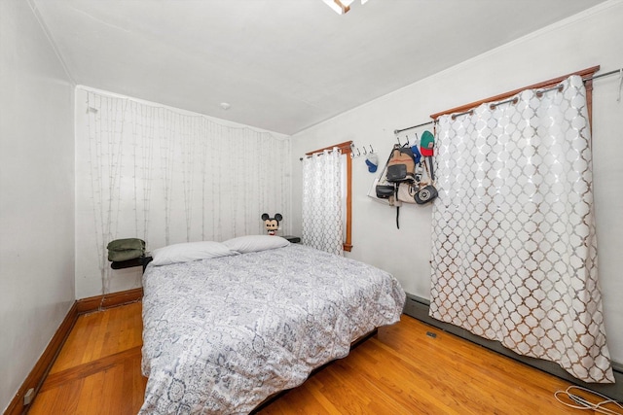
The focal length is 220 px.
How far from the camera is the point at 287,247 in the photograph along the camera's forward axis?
9.88 feet

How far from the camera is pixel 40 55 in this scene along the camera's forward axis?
61.6 inches

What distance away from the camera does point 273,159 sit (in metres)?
3.91

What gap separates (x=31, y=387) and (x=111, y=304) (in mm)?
1377

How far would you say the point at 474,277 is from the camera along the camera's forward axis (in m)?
1.90

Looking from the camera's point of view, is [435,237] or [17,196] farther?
[435,237]

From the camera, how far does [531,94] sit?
161cm

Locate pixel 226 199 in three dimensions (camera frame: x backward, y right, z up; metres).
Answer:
(-3.38, -1.33, 0.12)

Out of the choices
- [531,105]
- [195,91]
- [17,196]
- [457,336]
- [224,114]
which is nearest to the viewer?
[17,196]

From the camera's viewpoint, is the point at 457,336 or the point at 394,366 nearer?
the point at 394,366

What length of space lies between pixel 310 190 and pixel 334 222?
0.77 meters

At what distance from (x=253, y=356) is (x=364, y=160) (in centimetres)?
246

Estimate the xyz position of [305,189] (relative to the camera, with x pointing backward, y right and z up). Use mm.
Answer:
(-3668, -108, 314)

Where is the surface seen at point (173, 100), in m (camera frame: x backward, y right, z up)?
(-2.74, -1.75, 1.36)

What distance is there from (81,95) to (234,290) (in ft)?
9.34

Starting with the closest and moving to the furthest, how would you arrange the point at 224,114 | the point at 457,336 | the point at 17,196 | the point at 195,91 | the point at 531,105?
the point at 17,196 < the point at 531,105 < the point at 457,336 < the point at 195,91 < the point at 224,114

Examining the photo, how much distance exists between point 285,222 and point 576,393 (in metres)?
3.64

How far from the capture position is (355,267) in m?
2.05

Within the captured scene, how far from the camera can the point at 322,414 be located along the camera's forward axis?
1259 millimetres

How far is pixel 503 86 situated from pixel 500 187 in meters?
0.86

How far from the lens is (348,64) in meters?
2.06

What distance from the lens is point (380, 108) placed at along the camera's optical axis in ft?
8.82
